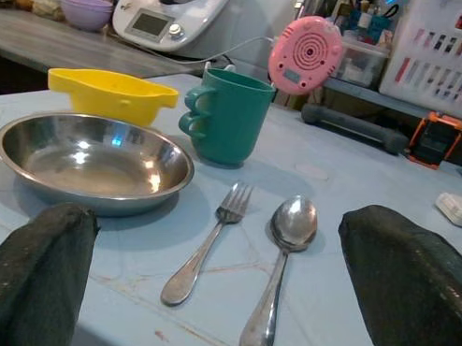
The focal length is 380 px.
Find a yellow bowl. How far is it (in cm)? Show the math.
Location: (128, 98)
Edge pixels: (48, 81), (161, 106)
Apparent size = √((161 - 48)² + (106 - 81)²) = 116 px
True size ≈ 11.7 cm
Depth = focal length × true size / apparent size = 380 × 11.7 / 116 = 38.3 cm
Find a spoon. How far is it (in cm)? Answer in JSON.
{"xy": [295, 217], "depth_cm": 30.8}
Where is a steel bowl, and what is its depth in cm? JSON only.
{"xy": [116, 167], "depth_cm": 34.9}
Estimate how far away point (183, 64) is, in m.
0.948
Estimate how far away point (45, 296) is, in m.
0.069
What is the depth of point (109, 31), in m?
1.095
